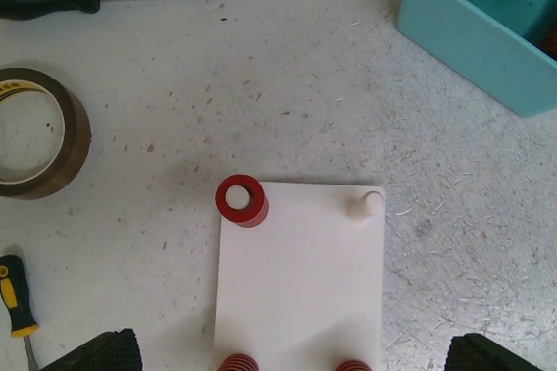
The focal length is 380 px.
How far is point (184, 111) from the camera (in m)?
0.305
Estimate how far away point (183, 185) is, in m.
0.299
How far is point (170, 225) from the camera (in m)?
0.297
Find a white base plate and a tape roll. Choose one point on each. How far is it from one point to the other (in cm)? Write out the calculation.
White base plate: pixel (300, 289), depth ≈ 28.2 cm
Tape roll: pixel (4, 83), depth ≈ 29.2 cm
Gap in the image plane ≈ 27.7 cm
Depth gap = 29.2 - 28.2 = 1.0 cm
Total distance = √(gap in the image plane² + depth gap²) = √(27.7² + 1.0²) = 27.7 cm
